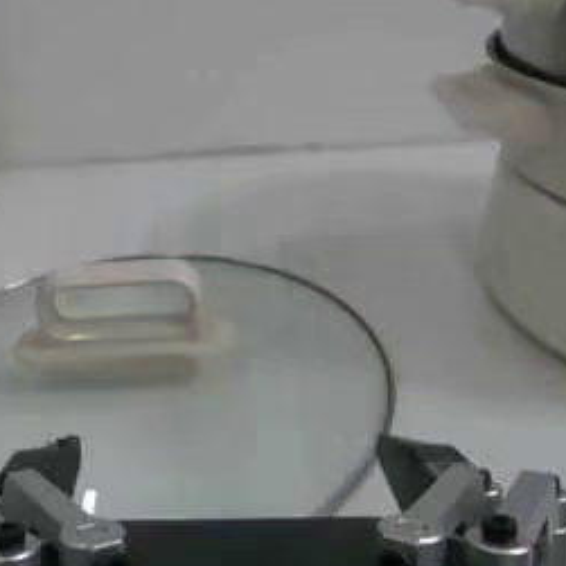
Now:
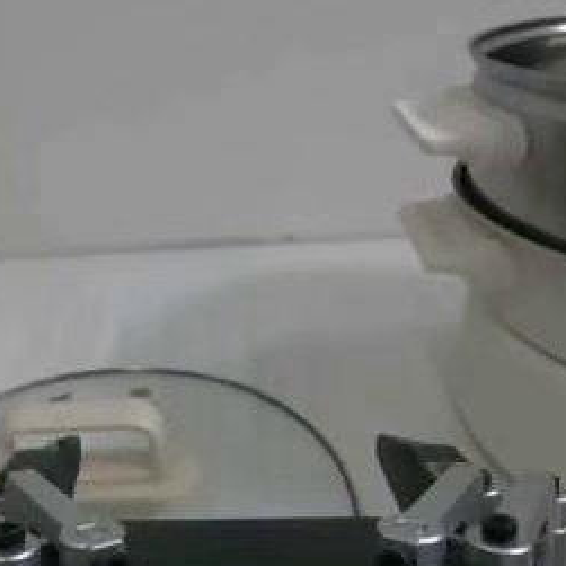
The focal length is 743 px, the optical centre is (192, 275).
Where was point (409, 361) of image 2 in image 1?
[435, 249]
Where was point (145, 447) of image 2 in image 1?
[181, 309]
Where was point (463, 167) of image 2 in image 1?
[497, 38]
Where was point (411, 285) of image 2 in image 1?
[436, 184]
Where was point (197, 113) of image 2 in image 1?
[222, 16]
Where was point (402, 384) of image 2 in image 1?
[429, 268]
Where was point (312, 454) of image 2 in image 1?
[342, 325]
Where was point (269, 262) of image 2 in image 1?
[294, 167]
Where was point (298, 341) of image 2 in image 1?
[325, 233]
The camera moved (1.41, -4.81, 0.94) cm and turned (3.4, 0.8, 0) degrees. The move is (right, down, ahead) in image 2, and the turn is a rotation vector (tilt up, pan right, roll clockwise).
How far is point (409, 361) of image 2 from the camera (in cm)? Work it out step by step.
In image 1: (435, 249)
Lens distortion: small
Without the rotation = (435, 249) rotated by (-3.4, -0.8, 0) degrees = (423, 293)
Disparity in y = 293 - 361 = -68 px
Pixels from centre = 293 - 275 = 18 px
Depth = (focal length · move down - pixels from centre · move ahead) / disparity = (743 · (-4.81) - 18 · 0.94) / (-68) = (-3573.83 - 16.92) / (-68) = -3590.75 / (-68) = 52.8 cm
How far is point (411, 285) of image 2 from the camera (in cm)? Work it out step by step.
In image 1: (436, 184)
Lens distortion: small
Without the rotation = (436, 184) rotated by (-3.4, -0.8, 0) degrees = (423, 229)
Disparity in y = 229 - 285 = -56 px
Pixels from centre = 229 - 275 = -46 px
Depth = (focal length · move down - pixels from centre · move ahead) / disparity = (743 · (-4.81) - (-46) · 0.94) / (-56) = (-3573.83 - (-43.24)) / (-56) = -3530.59 / (-56) = 63.0 cm
